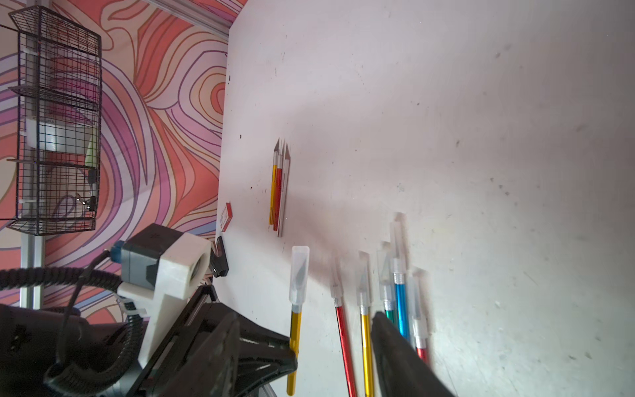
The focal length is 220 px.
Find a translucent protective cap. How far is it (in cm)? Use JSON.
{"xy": [301, 250], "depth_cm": 16.5}
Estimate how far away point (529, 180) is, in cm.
13.2
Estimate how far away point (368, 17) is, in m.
0.235
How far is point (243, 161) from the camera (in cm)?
50.4
